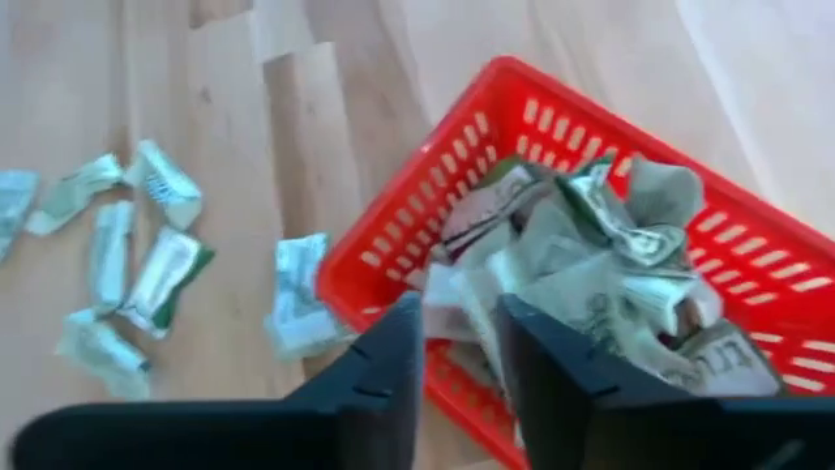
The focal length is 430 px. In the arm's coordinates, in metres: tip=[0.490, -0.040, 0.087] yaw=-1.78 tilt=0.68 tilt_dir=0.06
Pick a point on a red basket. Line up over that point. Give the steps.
Red basket: at (763, 259)
Spot straight below the gripper: (478, 323)
Offset right in the picture ≈ 0.098 m
Offset up in the picture ≈ 0.021 m
Picture right, in the arm's axes = (cos(yaw), sin(yaw)) = (cos(-1.78), sin(-1.78)) = (-0.208, -0.978)
Picture up, in the arm's axes = (-sin(yaw), cos(yaw)) = (0.978, -0.208)
Move = offset right × picture right + offset up × picture up = 0.098 × (-0.208, -0.978) + 0.021 × (0.978, -0.208) = (0.000, -0.100) m
Target = tip + move = (0.490, -0.040) + (0.000, -0.100) = (0.490, -0.140) m
Length of the move = √(0.000² + (-0.100)²) = 0.100 m
Lined up already (within 0.02 m)? 0.100 ≥ 0.02, so no
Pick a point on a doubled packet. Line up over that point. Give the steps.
Doubled packet: at (178, 259)
Spot straight below the gripper: (478, 323)
Offset right in the picture ≈ -0.156 m
Offset up in the picture ≈ 0.037 m
Picture right, in the arm's axes = (cos(yaw), sin(yaw)) = (cos(-1.78), sin(-1.78)) = (-0.208, -0.978)
Picture up, in the arm's axes = (-sin(yaw), cos(yaw)) = (0.978, -0.208)
Move = offset right × picture right + offset up × picture up = -0.156 × (-0.208, -0.978) + 0.037 × (0.978, -0.208) = (0.069, 0.145) m
Target = tip + move = (0.490, -0.040) + (0.069, 0.145) = (0.559, 0.105) m
Length of the move = √(0.069² + 0.145²) = 0.161 m
Lined up already (within 0.02 m)? 0.161 ≥ 0.02, so no
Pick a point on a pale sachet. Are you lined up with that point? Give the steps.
Pale sachet: at (68, 197)
Spot straight below the gripper: (478, 323)
Offset right in the picture ≈ -0.235 m
Offset up in the picture ≈ 0.077 m
Picture right, in the arm's axes = (cos(yaw), sin(yaw)) = (cos(-1.78), sin(-1.78)) = (-0.208, -0.978)
Picture up, in the arm's axes = (-sin(yaw), cos(yaw)) = (0.978, -0.208)
Move = offset right × picture right + offset up × picture up = -0.235 × (-0.208, -0.978) + 0.077 × (0.978, -0.208) = (0.124, 0.214) m
Target = tip + move = (0.490, -0.040) + (0.124, 0.214) = (0.614, 0.174) m
Length of the move = √(0.124² + 0.214²) = 0.247 m
Lined up (within 0.02 m)? 0.247 ≥ 0.02, so no
